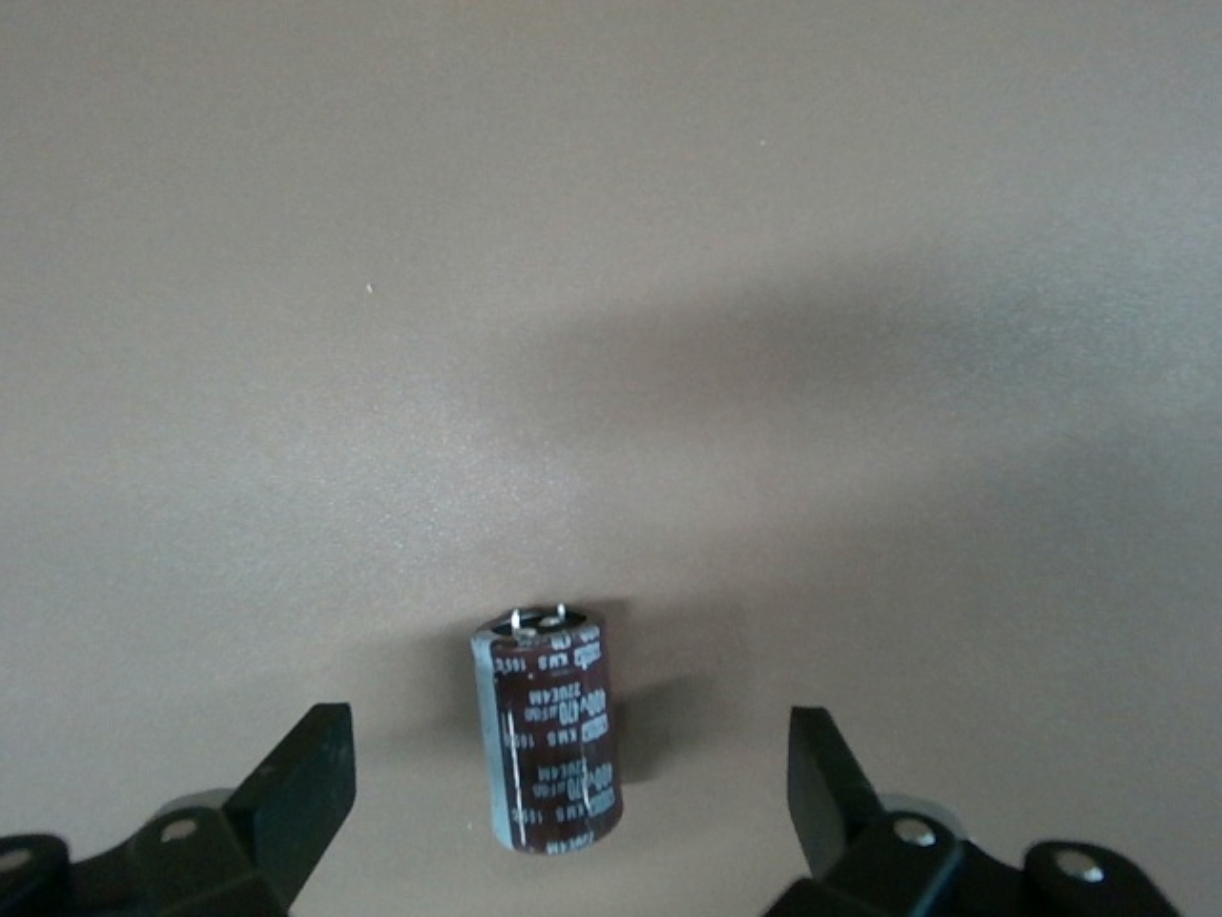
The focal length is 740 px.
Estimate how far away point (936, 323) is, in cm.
17.0
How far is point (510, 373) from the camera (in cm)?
17.8
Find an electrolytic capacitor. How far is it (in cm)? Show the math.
Location: (541, 658)
Edges: (535, 608), (559, 853)
Apparent size = √((559 − 535)² + (853 − 608)²) = 246 px
Physical size ≈ 5.3 cm
Distance = focal length × physical size / apparent size = 740 × 5.3 / 246 = 15.9 cm
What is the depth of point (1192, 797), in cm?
17.3
